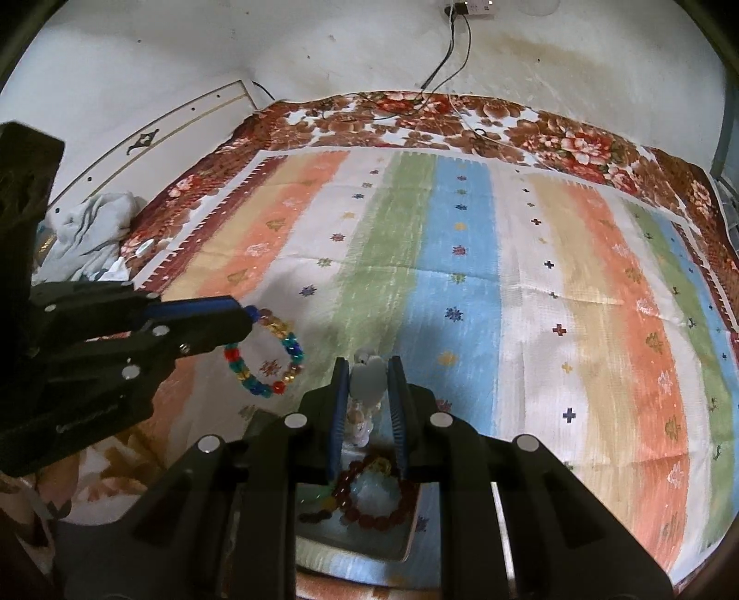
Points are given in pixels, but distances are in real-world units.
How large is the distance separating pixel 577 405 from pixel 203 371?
43.4cm

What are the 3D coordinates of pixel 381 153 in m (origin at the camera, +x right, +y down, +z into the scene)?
(0.029, -0.364, 0.644)

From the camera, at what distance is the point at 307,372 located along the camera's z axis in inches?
11.87

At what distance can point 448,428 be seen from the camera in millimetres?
75

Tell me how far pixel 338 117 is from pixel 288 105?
30.5cm

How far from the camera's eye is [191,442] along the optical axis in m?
0.238

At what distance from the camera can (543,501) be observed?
44 mm

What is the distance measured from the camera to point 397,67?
0.793m

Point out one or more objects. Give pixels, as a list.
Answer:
- pale bead bracelet (367, 383)

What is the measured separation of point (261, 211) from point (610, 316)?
644 mm

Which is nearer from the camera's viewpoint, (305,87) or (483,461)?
(483,461)

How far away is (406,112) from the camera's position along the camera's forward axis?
0.801m

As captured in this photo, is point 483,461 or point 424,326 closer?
point 483,461

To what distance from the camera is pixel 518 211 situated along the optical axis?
45.3 cm

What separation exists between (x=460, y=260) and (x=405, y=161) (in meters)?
0.343

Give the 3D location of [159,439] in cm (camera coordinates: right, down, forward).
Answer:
(-25.2, 16.9, 23.8)

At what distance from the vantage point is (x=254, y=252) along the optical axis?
1.456 ft

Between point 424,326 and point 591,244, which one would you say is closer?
point 424,326
